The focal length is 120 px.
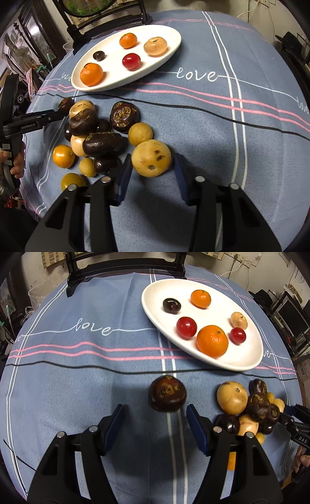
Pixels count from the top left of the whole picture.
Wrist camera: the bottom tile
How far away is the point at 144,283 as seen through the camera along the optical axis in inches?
9.73

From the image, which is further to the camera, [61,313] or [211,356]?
[61,313]

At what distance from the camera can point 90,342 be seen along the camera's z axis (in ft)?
0.478

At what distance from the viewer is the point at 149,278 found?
0.270 meters

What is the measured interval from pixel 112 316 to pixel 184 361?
0.141m

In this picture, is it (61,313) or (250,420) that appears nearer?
(250,420)

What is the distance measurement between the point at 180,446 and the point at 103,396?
103 millimetres

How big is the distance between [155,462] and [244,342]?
26.0 centimetres

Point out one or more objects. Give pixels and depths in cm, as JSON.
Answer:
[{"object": "white oval plate", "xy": [242, 362], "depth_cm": 15.5}]

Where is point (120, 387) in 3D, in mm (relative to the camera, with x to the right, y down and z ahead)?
(-39, 15, 133)

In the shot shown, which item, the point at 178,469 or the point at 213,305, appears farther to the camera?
the point at 213,305

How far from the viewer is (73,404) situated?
115 mm

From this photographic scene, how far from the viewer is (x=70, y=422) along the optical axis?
0.345ft

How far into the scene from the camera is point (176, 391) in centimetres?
12.1

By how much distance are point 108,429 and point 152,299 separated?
209 mm

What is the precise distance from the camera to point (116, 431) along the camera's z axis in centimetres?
8.7

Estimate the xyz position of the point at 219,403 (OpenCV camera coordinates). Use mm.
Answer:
(80, 35, 128)

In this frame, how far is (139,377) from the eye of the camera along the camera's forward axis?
14.3 cm
